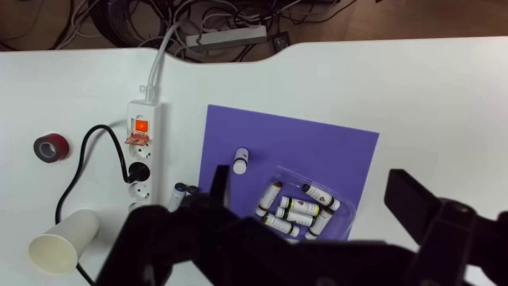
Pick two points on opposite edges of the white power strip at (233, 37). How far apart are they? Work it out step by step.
Physical size ~ 35.5 cm
Opposite edges: (186, 44), (267, 33)
Size in the image = sqrt((267 - 186)**2 + (44 - 33)**2) = 82 px
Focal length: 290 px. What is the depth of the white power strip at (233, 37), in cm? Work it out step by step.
Depth = focal length * physical size / size in the image = 290 * 35.5 / 82 = 125.5 cm
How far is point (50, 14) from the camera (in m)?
1.37
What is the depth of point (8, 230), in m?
0.62
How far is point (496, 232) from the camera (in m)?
0.11
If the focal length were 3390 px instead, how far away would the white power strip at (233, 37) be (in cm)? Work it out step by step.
Depth = focal length * physical size / size in the image = 3390 * 35.5 / 82 = 1467.6 cm
